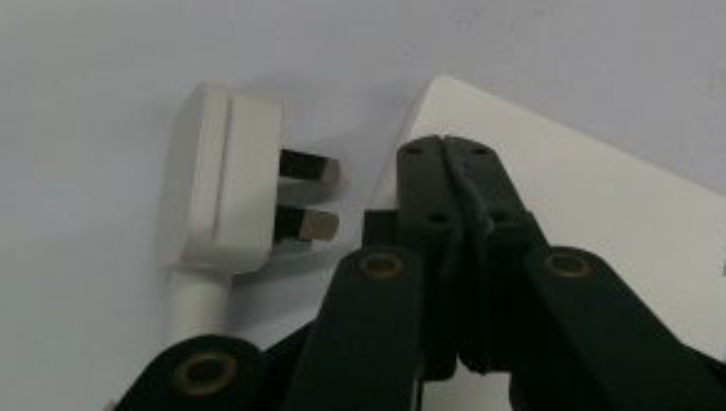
### Point to a white three-pin plug.
230,185

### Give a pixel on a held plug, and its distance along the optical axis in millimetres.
not found

